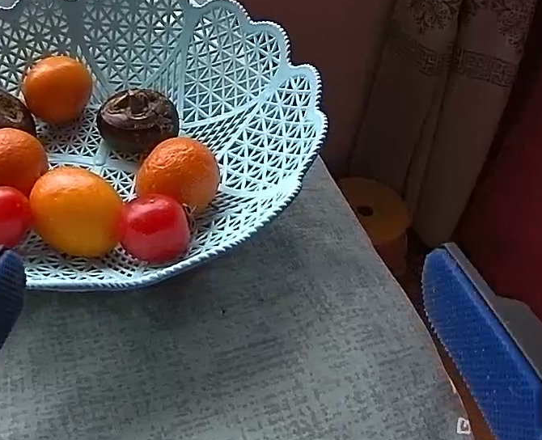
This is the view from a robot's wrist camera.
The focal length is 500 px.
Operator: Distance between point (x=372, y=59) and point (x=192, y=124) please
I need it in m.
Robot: Looks like 0.790 metres.
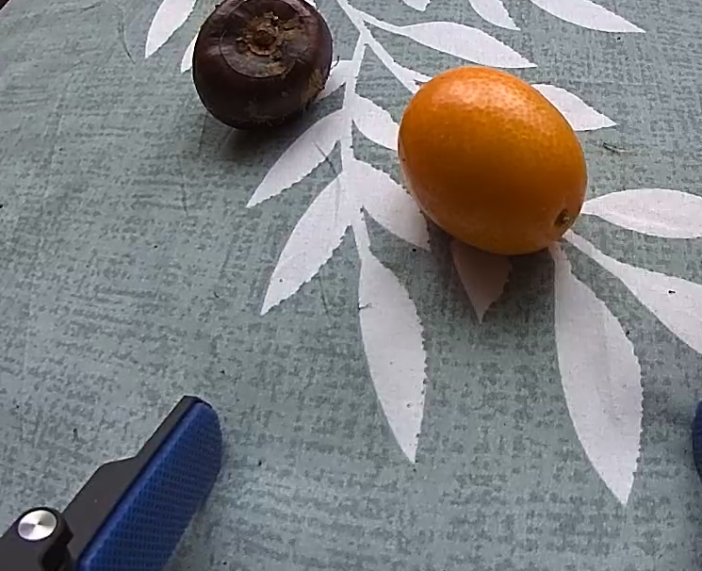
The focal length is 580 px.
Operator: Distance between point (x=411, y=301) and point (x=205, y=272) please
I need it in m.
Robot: Looks like 0.052 metres.
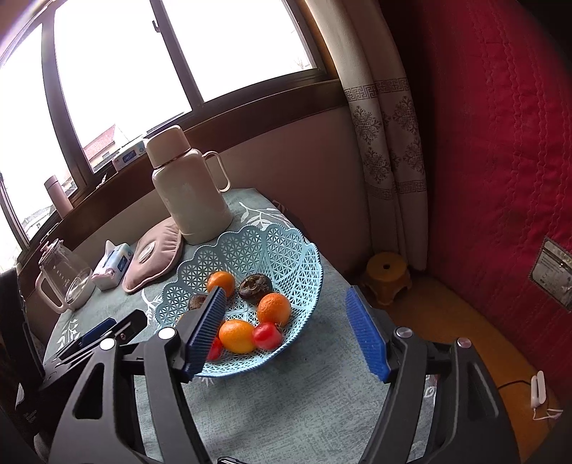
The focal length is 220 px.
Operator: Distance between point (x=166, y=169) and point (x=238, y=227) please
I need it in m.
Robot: Looks like 0.186 metres.
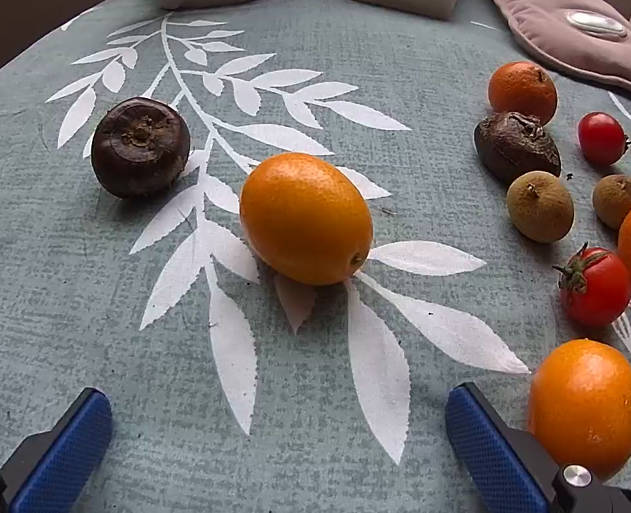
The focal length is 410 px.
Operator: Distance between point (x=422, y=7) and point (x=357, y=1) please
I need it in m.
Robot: Looks like 0.058 metres.
